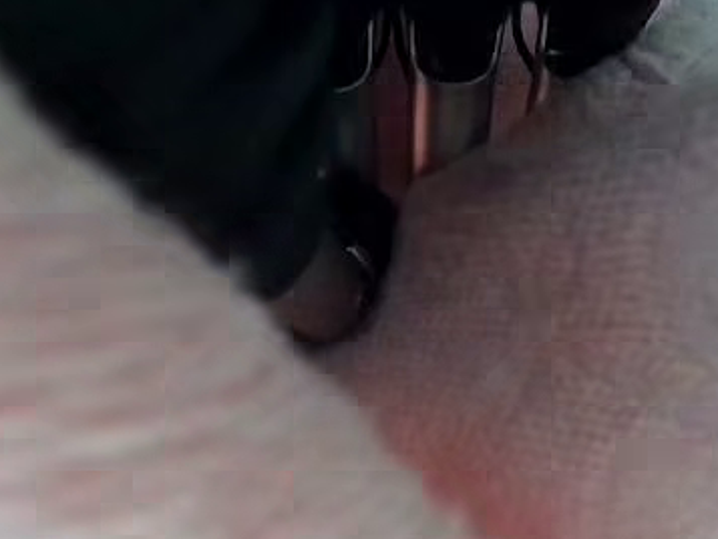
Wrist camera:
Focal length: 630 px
Prompt: Find out if the surface at (202, 483) is farther than 100 millimetres from the camera
Response: No

Prompt: Find out if the surface at (63, 143) is farther than 30 millimetres from the camera
Response: Yes

Prompt: Find out if the surface at (119, 256) is farther than 100 millimetres from the camera
Response: No

